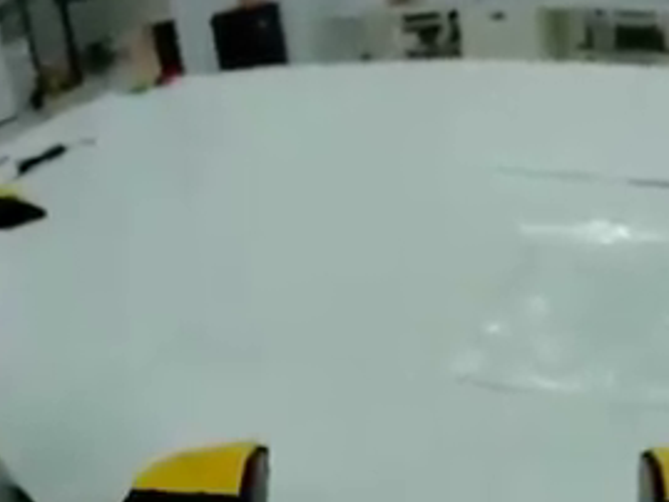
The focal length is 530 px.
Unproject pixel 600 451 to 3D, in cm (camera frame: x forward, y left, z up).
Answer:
(26.4, -14.9, -12.3)

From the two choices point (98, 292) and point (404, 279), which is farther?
point (98, 292)

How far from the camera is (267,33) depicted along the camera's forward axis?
253.3cm

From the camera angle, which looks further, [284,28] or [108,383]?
[284,28]

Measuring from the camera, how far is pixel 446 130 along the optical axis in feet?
2.535

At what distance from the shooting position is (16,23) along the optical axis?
420.0cm

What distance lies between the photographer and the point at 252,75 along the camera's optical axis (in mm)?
1441

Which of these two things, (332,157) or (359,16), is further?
(359,16)

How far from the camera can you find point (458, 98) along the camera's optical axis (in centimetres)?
91.9

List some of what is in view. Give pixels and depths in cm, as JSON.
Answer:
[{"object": "bag", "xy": [590, 304], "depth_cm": 37.5}]

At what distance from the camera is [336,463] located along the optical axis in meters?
0.307

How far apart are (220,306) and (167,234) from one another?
19.3cm

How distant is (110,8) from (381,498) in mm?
5376

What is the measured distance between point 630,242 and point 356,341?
0.268 meters

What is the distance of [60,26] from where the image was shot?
14.717ft

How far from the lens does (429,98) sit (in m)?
0.947

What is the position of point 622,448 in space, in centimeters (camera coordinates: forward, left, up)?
(26.0, -16.2, -12.2)

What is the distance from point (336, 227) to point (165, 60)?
2.815 m
